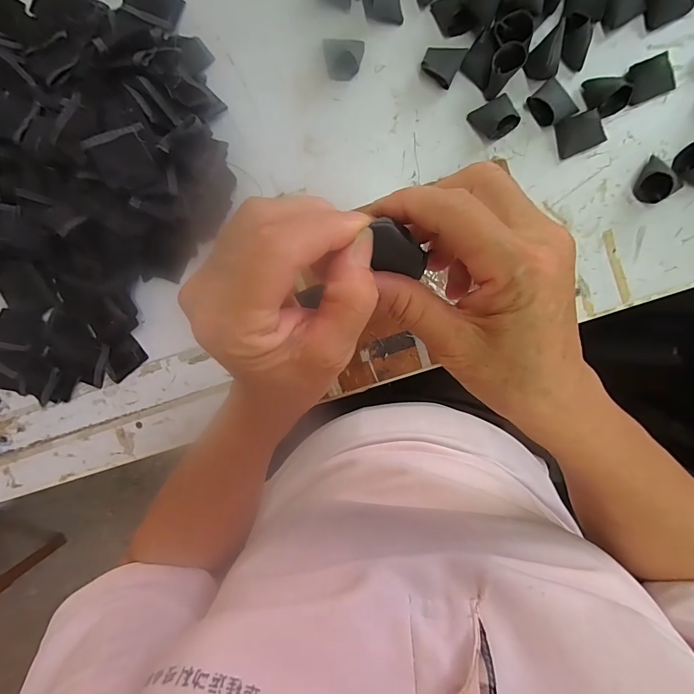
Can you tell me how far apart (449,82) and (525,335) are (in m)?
0.344

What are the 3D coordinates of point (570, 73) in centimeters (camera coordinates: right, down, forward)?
(22.3, -27.3, 37.3)

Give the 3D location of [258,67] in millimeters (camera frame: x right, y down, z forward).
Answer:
(-93, -294, 394)

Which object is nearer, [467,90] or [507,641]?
[507,641]

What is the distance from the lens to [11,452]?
434 millimetres

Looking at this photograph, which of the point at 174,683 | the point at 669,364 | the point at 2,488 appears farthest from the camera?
the point at 669,364

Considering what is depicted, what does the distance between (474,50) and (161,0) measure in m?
0.327

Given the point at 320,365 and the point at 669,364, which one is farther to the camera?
the point at 669,364

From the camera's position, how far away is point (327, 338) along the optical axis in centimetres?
14.7

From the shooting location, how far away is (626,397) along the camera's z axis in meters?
0.808

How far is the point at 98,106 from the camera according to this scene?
1.086 ft

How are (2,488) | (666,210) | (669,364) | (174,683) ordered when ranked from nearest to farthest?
(174,683) → (666,210) → (2,488) → (669,364)

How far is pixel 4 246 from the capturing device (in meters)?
0.380

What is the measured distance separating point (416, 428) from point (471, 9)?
39.9cm

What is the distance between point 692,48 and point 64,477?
797 millimetres

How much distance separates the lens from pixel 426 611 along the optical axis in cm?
17.9

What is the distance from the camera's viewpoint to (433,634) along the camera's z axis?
16.9cm

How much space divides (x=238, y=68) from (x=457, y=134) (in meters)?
0.239

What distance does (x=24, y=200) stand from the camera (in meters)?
0.377

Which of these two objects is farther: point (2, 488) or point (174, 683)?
point (2, 488)

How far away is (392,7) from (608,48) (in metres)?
0.218

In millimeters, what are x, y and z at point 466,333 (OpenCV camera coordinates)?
(49, -6, 154)

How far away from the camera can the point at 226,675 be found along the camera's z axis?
15.3 centimetres
